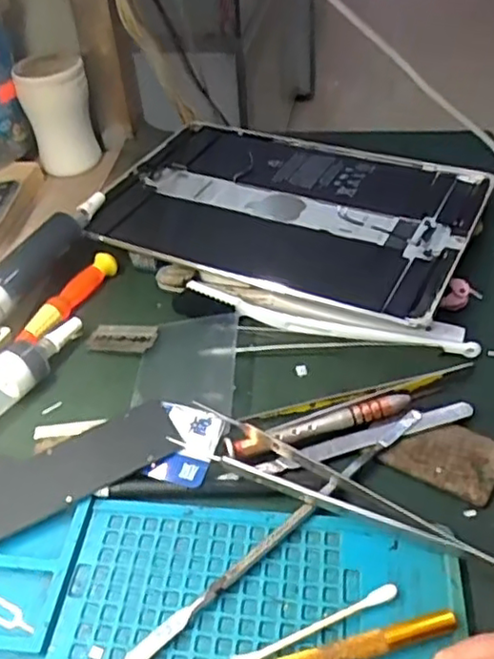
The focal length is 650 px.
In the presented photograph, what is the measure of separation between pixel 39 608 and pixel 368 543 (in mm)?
137

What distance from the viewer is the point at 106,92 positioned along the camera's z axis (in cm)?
52.0

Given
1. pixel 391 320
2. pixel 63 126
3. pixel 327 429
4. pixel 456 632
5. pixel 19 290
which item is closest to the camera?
pixel 456 632

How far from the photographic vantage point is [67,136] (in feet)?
1.646

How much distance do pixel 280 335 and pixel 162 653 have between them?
17.6 centimetres

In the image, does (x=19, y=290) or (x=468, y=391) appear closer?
(x=468, y=391)

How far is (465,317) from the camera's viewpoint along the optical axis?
36.7cm

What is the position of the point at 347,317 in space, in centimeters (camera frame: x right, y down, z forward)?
(5.5, -0.7, 35.8)

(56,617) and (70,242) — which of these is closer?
(56,617)

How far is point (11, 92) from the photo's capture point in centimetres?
48.6

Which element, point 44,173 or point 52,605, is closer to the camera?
point 52,605

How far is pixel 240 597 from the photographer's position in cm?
26.0

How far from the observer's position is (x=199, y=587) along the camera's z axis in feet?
0.868

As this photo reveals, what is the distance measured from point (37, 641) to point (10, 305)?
0.188 m

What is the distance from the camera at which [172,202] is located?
0.459m

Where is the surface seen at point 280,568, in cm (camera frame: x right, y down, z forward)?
(1.4, 9.9, 26.8)

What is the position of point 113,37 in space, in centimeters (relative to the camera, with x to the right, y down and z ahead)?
(-10.1, -22.2, 48.5)

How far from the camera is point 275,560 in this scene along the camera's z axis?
10.66 inches

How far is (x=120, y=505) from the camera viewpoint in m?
0.294

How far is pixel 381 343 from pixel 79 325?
172 millimetres

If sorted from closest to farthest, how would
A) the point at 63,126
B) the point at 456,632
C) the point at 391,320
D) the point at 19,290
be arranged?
the point at 456,632
the point at 391,320
the point at 19,290
the point at 63,126

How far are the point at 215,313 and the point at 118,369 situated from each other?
64 millimetres

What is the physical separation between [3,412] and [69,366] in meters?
0.043
